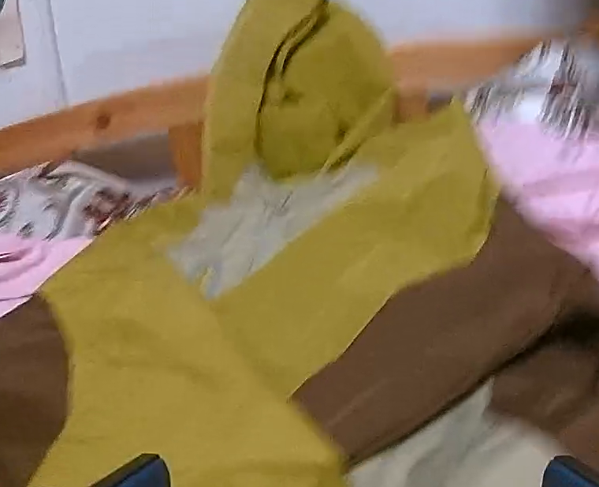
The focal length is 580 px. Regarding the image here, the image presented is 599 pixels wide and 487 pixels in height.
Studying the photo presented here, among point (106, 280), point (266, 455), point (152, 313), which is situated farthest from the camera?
point (106, 280)

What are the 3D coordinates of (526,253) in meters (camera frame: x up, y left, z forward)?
(-0.004, -0.137, 0.334)

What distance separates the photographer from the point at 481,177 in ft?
1.333

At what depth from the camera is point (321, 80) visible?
1.951 feet

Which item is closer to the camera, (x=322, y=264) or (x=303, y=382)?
(x=303, y=382)

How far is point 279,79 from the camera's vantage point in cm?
60.1

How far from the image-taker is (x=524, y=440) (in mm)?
220

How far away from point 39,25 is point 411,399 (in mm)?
730

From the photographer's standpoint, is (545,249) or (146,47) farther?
(146,47)

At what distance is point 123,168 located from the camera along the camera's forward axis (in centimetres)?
72.6

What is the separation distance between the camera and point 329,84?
0.592 m

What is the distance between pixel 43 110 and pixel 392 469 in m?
0.718

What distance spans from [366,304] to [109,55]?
1.820ft

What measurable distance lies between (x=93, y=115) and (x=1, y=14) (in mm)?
252

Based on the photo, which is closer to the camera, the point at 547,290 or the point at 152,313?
the point at 547,290

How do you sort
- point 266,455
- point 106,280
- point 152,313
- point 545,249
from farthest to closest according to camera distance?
point 106,280
point 152,313
point 545,249
point 266,455

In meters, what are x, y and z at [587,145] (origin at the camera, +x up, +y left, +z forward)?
(0.077, -0.207, 0.384)

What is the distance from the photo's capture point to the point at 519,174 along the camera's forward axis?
402 mm

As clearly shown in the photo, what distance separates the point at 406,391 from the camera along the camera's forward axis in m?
0.293

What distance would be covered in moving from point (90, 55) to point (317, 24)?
332 mm

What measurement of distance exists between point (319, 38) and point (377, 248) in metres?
0.297

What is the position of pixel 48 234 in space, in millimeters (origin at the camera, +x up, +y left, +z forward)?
(17, 301, 653)

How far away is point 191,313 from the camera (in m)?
0.404
